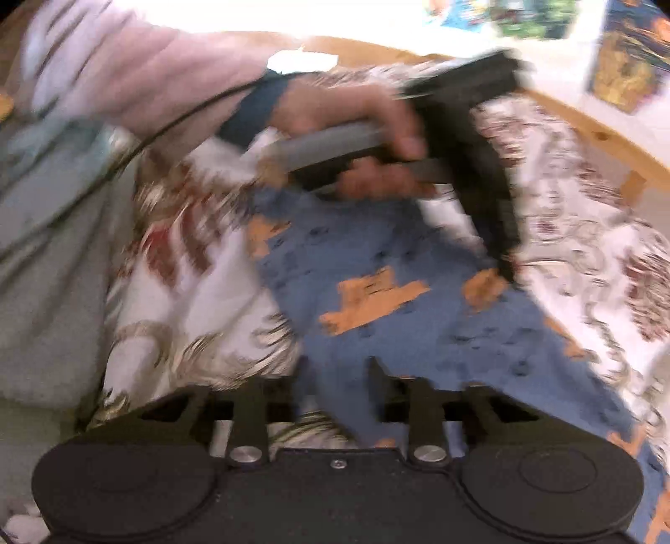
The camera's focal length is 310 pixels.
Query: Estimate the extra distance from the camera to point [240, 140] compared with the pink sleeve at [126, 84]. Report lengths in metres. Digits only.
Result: 0.077
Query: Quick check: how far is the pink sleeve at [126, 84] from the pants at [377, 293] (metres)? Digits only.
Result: 0.240
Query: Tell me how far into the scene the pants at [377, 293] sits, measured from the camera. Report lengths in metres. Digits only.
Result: 0.226
